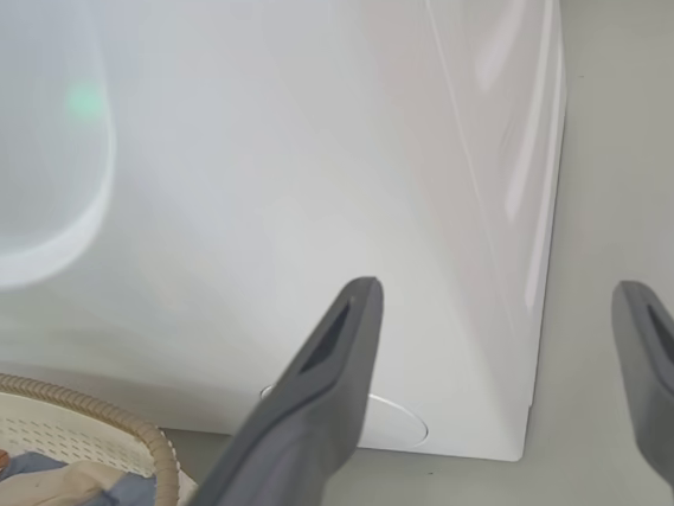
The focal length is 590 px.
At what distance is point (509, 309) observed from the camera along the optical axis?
313 mm

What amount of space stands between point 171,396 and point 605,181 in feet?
1.31

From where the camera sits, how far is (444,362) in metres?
0.27

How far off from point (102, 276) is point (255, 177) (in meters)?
0.13

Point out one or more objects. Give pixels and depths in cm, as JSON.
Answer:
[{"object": "basket", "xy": [18, 390], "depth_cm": 42.1}]

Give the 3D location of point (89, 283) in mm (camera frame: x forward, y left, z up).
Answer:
(309, 114, -14)

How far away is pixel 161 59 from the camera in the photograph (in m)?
0.18

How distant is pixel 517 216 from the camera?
0.33 m

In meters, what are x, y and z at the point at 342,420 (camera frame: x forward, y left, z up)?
(0.083, -0.001, -0.023)

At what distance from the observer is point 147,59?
18.1cm

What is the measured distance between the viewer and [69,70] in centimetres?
22.1

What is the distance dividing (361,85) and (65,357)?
0.31 meters

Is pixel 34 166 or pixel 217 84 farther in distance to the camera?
pixel 34 166

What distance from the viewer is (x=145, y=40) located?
6.90 inches

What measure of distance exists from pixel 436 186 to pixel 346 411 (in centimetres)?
12.7

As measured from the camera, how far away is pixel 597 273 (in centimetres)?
45.2

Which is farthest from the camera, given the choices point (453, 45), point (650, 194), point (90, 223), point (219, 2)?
point (650, 194)

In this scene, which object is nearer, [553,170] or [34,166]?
[34,166]
